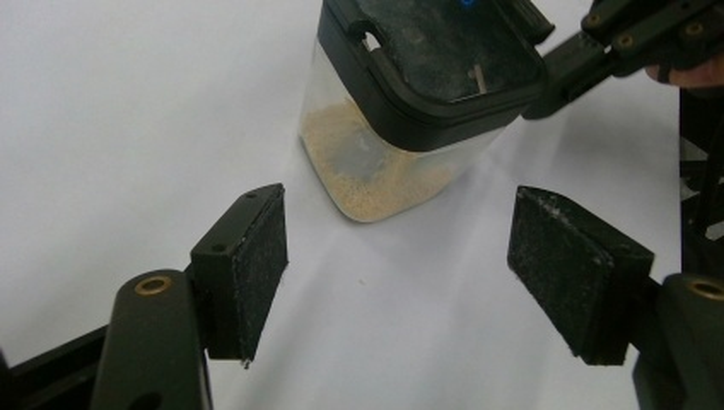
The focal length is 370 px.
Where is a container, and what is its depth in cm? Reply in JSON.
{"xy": [429, 72], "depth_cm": 12.8}
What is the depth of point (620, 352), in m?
0.076
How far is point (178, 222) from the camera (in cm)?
16.6
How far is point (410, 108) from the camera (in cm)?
12.2
